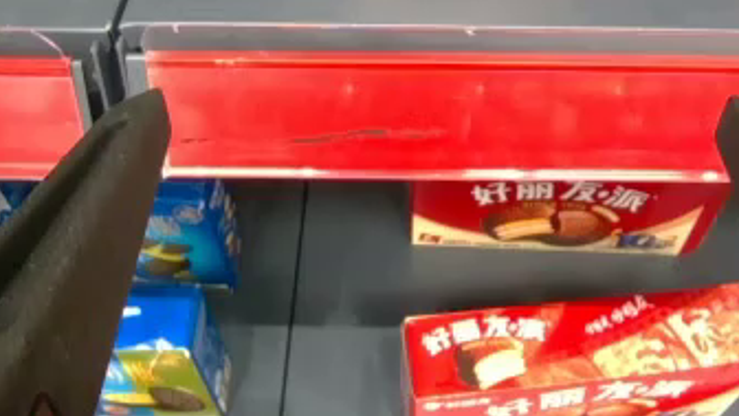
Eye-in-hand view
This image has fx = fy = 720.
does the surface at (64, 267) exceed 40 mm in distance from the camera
Yes.
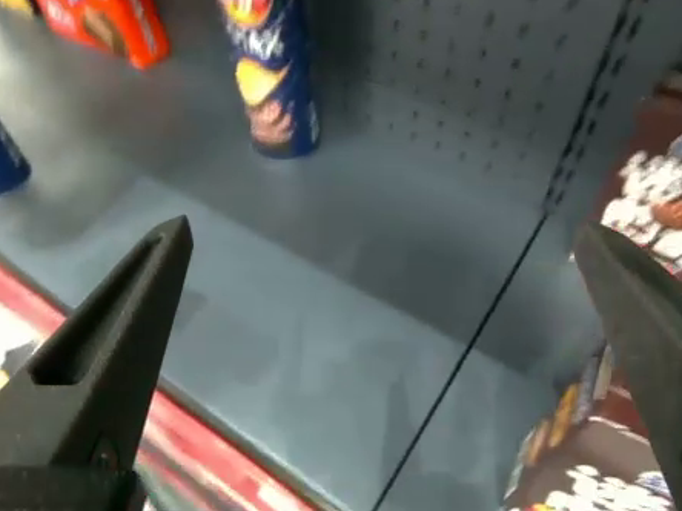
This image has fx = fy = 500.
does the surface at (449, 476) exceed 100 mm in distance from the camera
Yes.
